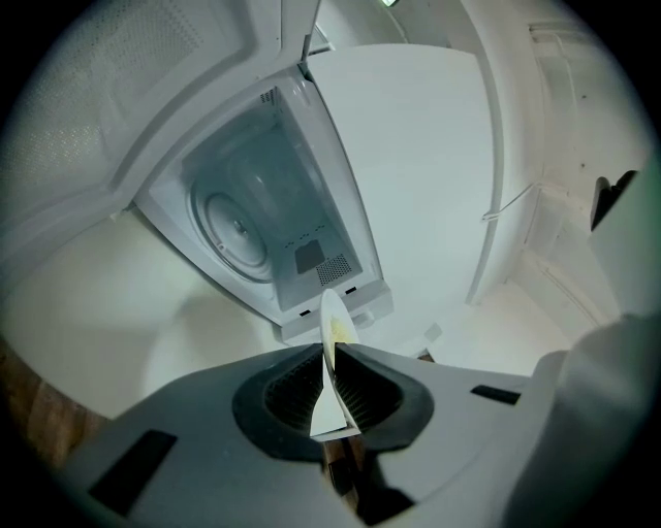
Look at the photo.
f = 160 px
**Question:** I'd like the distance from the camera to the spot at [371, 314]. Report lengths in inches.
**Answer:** About 12.3 in

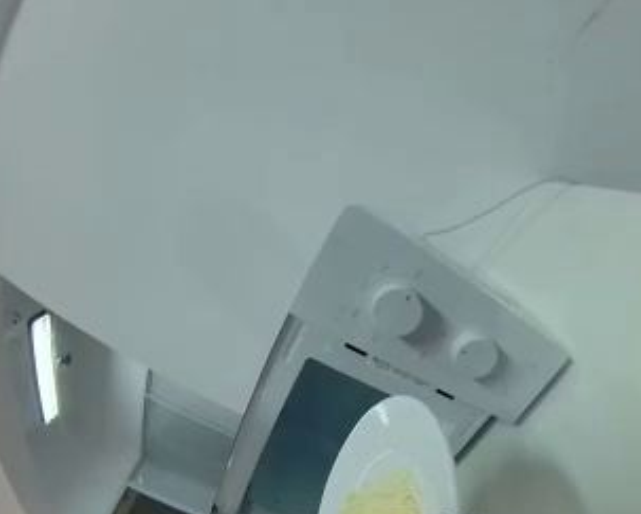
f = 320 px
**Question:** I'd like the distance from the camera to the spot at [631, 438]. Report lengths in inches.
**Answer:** About 5.3 in

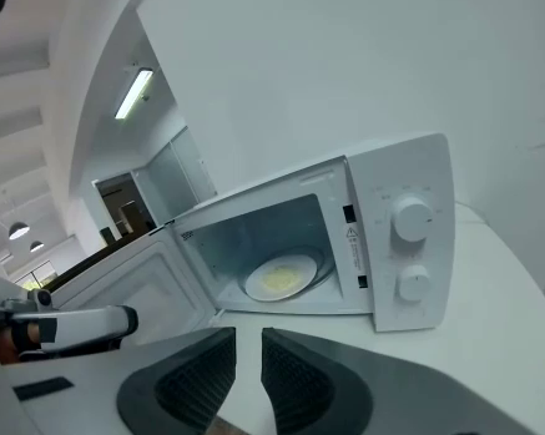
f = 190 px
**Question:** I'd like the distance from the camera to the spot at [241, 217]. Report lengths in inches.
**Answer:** About 22.8 in

